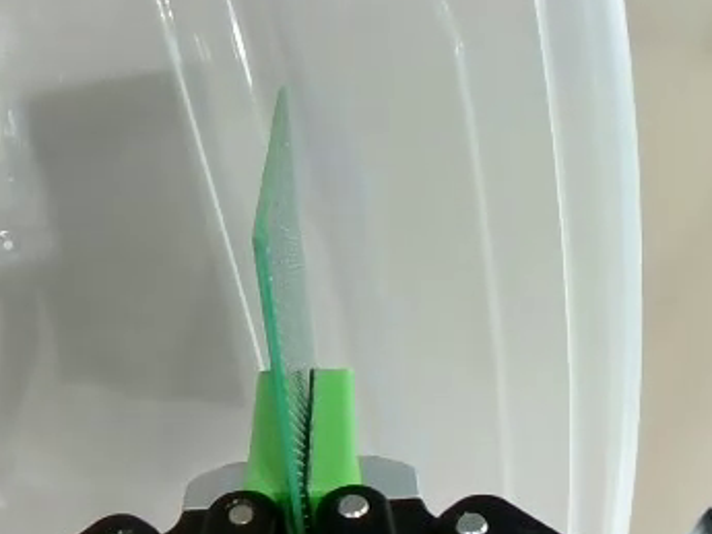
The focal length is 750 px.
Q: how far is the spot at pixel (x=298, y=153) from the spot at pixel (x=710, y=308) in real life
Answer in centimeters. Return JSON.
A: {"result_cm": 30.7}
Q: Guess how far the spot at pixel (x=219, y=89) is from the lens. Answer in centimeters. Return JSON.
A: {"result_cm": 19.8}
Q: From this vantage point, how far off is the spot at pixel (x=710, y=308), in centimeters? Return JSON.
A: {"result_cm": 41.4}
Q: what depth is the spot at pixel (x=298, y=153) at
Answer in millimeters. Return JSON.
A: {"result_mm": 219}
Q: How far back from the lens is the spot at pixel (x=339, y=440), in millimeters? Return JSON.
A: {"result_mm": 127}
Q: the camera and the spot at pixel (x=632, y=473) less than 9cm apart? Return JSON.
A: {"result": false}
